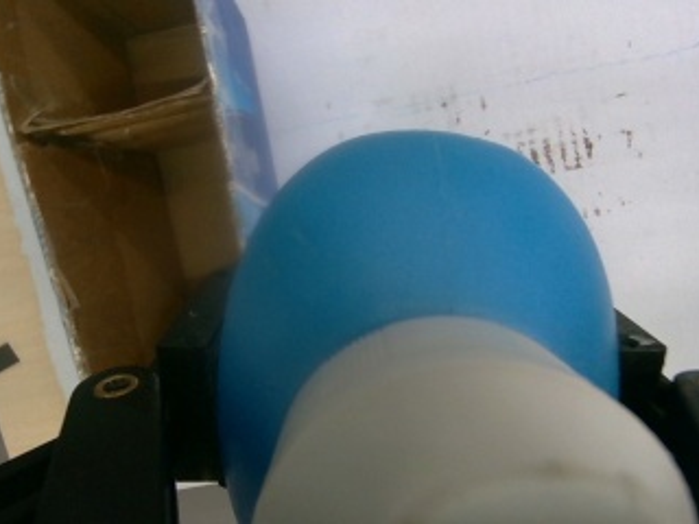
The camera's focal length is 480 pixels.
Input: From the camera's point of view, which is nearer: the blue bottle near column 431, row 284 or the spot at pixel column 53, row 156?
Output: the blue bottle near column 431, row 284
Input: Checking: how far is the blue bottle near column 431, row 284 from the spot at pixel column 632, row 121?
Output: 40.2 centimetres
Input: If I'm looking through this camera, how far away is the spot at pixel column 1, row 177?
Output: 39.9 centimetres
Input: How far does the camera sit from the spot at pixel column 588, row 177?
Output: 40.0 centimetres
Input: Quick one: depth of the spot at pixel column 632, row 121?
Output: 39.4 centimetres
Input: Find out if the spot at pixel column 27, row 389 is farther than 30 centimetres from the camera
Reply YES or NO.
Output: YES
